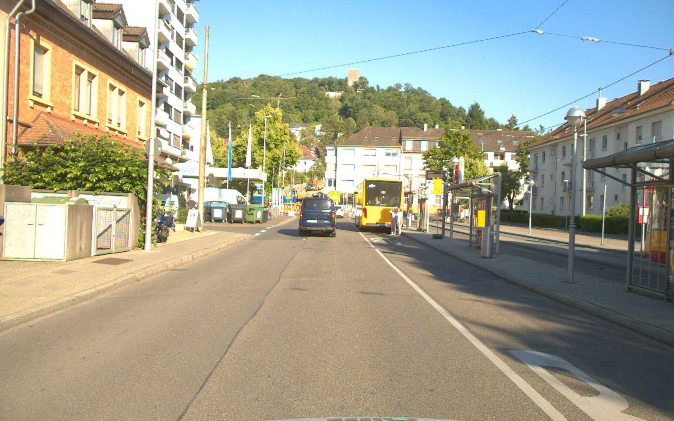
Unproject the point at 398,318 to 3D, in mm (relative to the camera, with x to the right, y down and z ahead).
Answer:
(829, 1554, 8319)

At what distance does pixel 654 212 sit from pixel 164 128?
53.2 m

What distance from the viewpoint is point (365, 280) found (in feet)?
41.3

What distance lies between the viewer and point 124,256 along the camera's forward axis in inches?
603

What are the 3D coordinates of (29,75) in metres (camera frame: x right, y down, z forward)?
(-10.35, -4.16, 18.76)

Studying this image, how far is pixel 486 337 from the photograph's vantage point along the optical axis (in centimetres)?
708

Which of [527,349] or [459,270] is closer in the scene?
[527,349]

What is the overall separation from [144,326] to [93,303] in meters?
2.31

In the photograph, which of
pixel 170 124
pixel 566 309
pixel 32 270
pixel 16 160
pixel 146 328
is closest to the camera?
pixel 146 328

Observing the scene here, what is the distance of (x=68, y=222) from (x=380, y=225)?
23.5 m

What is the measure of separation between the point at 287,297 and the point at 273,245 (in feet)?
44.9

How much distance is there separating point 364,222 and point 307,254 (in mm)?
15934

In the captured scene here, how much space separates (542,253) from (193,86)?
2076 inches

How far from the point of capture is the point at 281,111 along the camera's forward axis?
260 ft

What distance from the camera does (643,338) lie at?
296 inches

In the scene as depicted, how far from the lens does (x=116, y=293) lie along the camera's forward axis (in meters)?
10.6

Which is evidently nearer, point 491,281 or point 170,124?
point 491,281

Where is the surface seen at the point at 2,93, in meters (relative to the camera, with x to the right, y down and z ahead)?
(-10.38, -3.31, 17.31)

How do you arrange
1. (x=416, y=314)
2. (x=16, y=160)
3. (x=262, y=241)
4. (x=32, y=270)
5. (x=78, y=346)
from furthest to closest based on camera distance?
(x=262, y=241) > (x=16, y=160) > (x=32, y=270) > (x=416, y=314) > (x=78, y=346)

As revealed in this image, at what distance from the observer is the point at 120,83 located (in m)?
26.9

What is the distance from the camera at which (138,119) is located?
29.4 meters

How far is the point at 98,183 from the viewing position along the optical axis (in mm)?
17376
